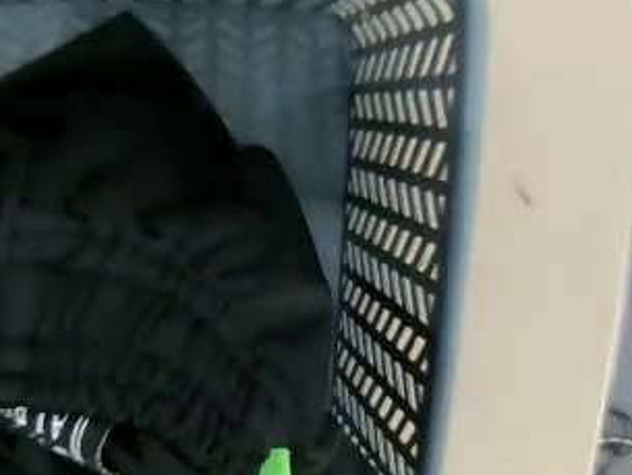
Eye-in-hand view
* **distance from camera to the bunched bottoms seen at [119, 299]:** 13 centimetres
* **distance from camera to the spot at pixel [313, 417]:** 14 centimetres
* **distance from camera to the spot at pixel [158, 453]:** 12 centimetres
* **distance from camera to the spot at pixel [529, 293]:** 40 centimetres
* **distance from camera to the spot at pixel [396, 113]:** 30 centimetres
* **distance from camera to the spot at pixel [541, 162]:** 39 centimetres
